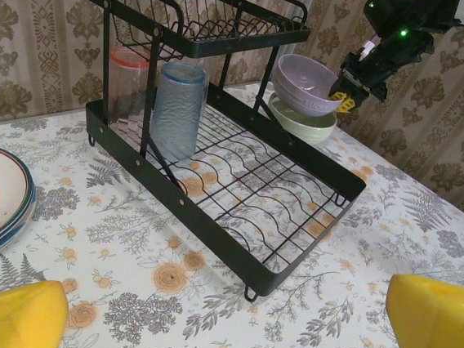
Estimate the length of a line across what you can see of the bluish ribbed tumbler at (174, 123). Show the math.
True span: about 15.5 cm
Opposite edges: (169, 160), (185, 63)
Span in the image = sqrt((185 - 169)^2 + (160 - 63)^2) = 98 px
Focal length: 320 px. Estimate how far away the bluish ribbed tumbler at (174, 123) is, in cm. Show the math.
Distance = focal length * true span / span in the image = 320 * 15.5 / 98 = 50.6 cm
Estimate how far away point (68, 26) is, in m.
0.547
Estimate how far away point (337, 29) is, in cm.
80.9
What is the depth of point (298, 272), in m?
0.449
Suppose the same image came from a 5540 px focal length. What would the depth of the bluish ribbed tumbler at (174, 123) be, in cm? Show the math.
Distance = focal length * true span / span in the image = 5540 * 15.5 / 98 = 876.2 cm
